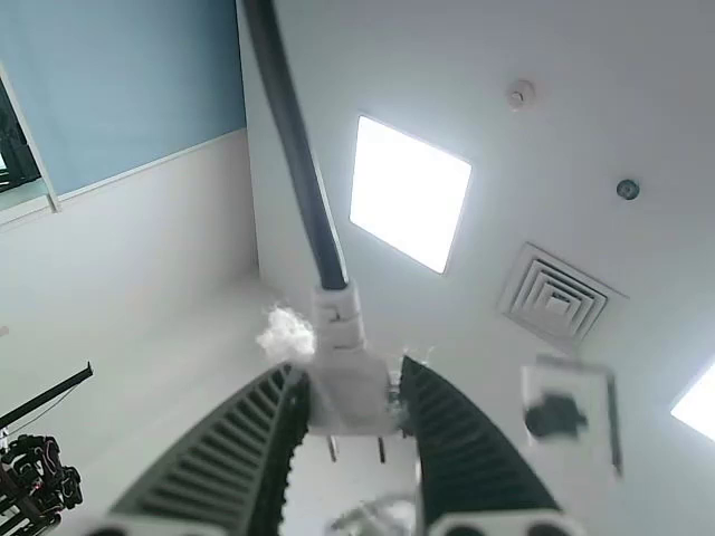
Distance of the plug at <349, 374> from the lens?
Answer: 11.7 centimeters
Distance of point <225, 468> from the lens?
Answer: 8.8 centimeters
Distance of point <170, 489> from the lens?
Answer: 8.4 centimeters
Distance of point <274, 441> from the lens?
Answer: 9.5 centimeters
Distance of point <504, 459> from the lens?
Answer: 9.0 centimeters
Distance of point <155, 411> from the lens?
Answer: 217.0 centimeters
